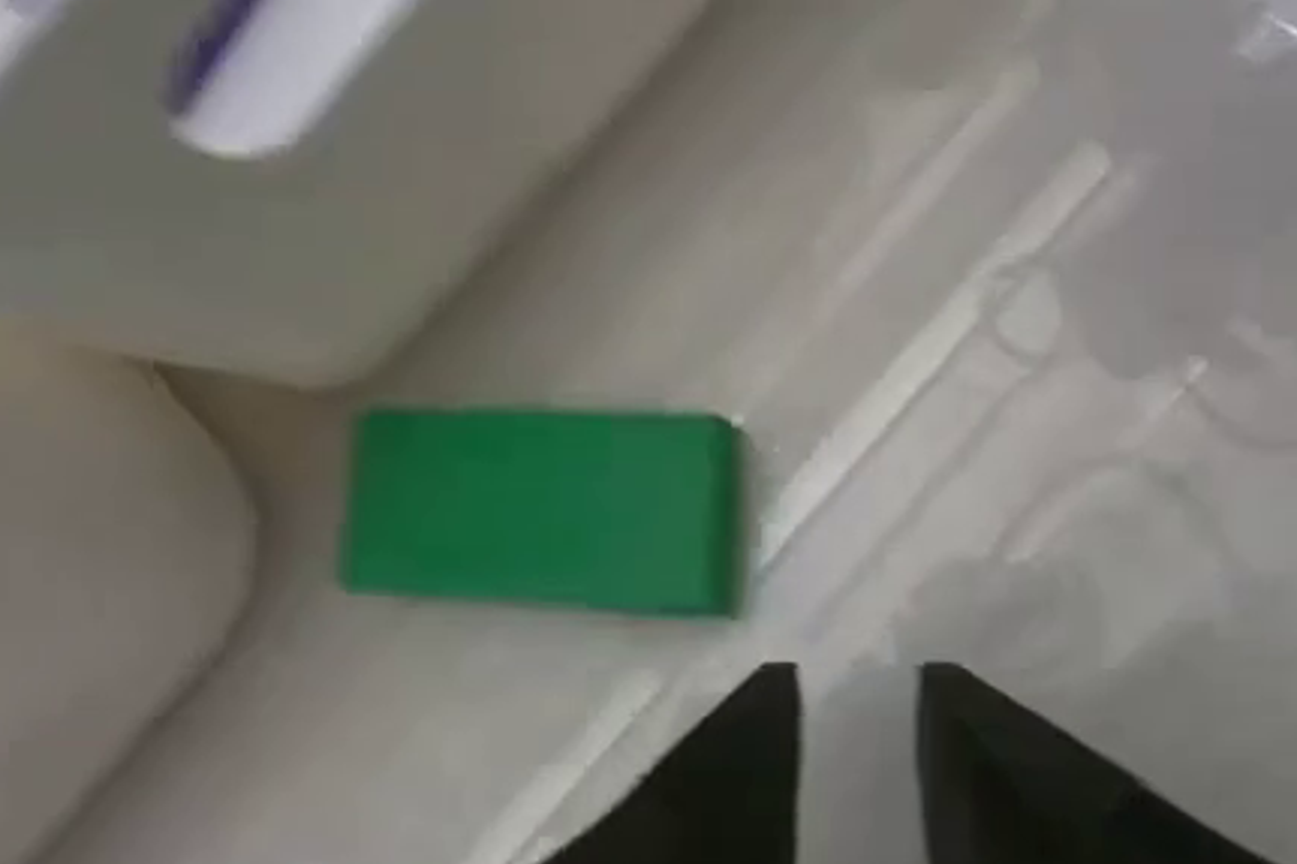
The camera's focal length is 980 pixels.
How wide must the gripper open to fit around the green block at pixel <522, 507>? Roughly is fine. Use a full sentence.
The width of the green block at pixel <522, 507> is 1 in.
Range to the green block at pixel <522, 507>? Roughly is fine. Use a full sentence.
From where the picture was taken, the green block at pixel <522, 507> is about 6 in away.
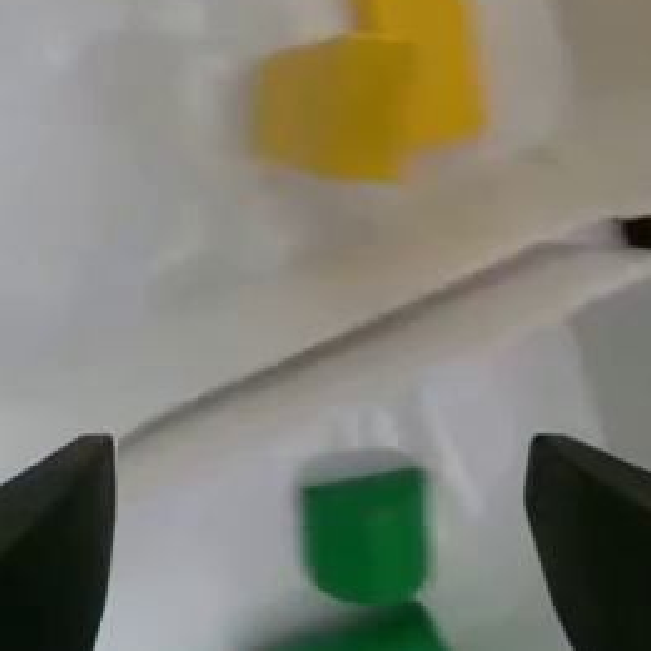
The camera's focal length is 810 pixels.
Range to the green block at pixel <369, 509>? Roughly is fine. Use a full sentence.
From where the picture was taken, the green block at pixel <369, 509> is about 9 in away.
